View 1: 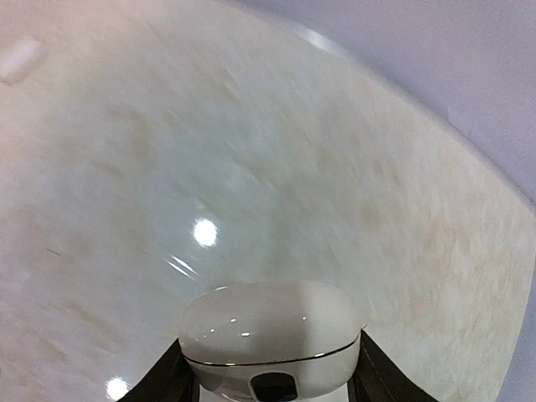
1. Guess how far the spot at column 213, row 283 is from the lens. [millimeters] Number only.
225
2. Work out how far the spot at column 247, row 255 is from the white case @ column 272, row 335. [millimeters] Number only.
166
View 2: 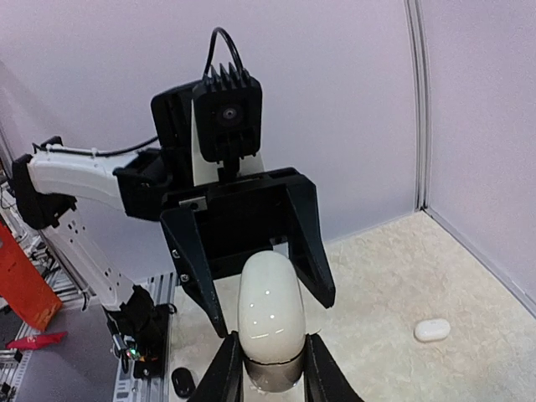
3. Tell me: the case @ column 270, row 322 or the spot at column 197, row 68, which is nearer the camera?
case @ column 270, row 322
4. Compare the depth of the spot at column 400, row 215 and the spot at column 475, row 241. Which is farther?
spot at column 400, row 215
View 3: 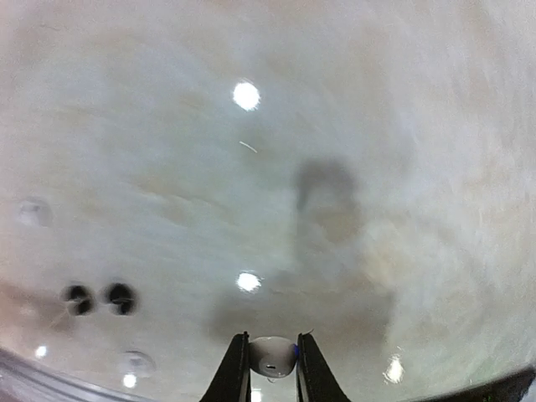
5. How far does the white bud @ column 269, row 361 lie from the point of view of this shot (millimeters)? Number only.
82
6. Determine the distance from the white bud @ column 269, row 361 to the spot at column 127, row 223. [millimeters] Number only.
154
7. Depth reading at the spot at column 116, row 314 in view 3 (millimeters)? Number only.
207
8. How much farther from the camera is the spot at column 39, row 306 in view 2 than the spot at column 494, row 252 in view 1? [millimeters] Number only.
305
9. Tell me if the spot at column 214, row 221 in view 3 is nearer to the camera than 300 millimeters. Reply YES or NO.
YES.
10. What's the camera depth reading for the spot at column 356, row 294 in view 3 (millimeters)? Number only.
193
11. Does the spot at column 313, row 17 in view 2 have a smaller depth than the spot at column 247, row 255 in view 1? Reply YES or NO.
NO.
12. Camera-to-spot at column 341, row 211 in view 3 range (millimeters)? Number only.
182
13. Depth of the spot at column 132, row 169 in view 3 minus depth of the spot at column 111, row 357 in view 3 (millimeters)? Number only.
-36
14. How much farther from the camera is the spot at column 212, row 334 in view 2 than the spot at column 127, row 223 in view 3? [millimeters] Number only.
349
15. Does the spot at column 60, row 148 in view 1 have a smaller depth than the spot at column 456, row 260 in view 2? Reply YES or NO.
YES.
